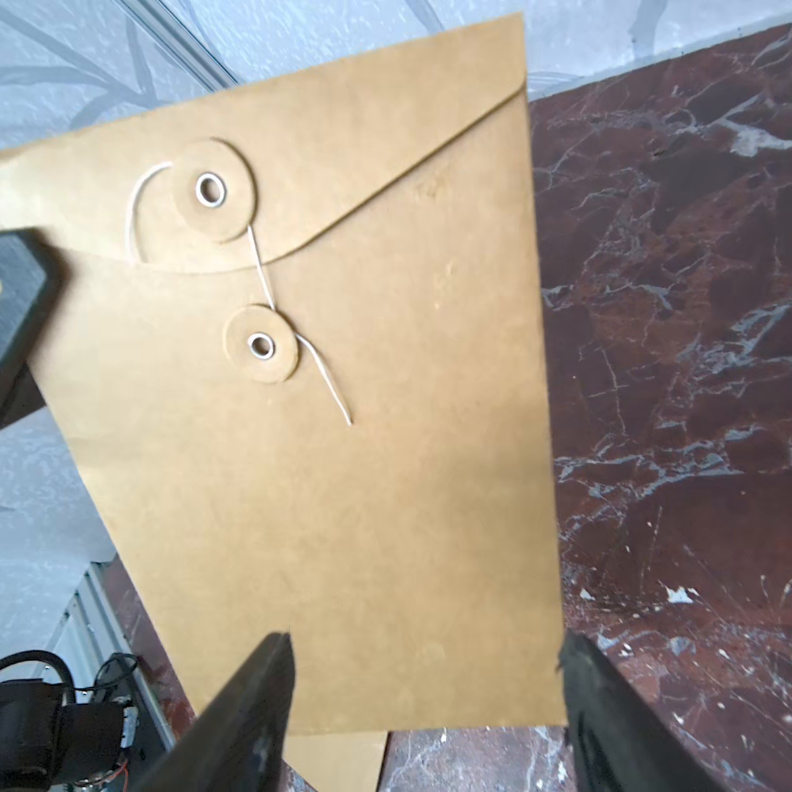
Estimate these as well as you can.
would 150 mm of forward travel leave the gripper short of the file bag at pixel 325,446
No.

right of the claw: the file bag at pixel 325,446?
No.

